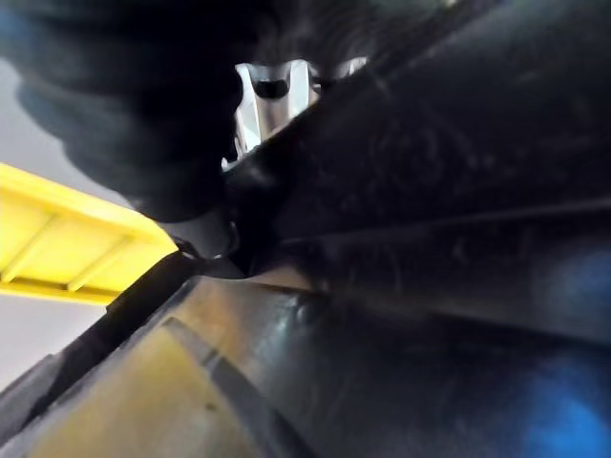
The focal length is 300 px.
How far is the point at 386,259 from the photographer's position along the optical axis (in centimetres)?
7.7

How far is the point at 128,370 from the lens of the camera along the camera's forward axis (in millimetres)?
92

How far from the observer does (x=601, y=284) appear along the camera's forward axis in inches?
1.80

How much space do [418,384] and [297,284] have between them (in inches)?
1.72

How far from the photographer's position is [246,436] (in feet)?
0.24

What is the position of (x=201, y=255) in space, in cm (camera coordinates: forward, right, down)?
(10.2, -3.0, 0.4)

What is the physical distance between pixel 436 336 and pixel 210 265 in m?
0.07

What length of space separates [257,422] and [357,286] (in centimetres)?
4.7

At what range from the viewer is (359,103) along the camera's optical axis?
71 mm

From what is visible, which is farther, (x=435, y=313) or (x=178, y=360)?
(x=178, y=360)

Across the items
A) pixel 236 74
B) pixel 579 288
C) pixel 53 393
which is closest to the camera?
pixel 579 288

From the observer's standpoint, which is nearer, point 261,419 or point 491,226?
point 491,226

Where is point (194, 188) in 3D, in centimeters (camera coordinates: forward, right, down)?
(8.4, -2.7, -1.6)

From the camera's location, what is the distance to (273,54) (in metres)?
0.07

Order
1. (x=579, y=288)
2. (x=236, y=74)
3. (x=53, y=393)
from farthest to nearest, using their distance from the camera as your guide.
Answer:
(x=53, y=393) > (x=236, y=74) > (x=579, y=288)

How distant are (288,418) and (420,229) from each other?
0.07 m

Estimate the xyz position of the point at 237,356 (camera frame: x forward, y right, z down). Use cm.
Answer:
(9.8, -1.7, 3.6)

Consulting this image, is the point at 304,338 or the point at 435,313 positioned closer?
the point at 435,313

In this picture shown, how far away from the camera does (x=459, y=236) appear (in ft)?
0.21

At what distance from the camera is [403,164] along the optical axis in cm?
6.8

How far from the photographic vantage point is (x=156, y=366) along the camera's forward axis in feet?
0.35

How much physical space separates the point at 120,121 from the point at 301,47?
0.150ft

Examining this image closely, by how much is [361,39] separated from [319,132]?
0.03 m
